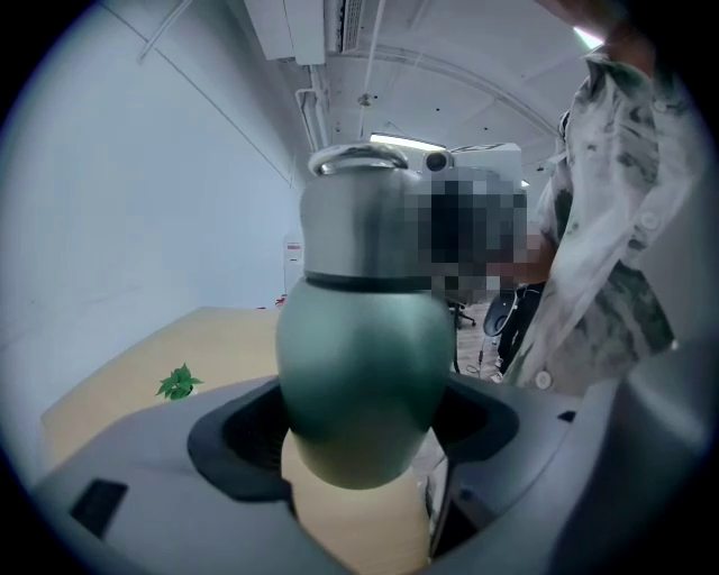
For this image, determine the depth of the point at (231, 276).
About 1.35 meters.

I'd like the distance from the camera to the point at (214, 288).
About 1.10 meters.

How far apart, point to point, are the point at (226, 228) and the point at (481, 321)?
About 4.31 meters.

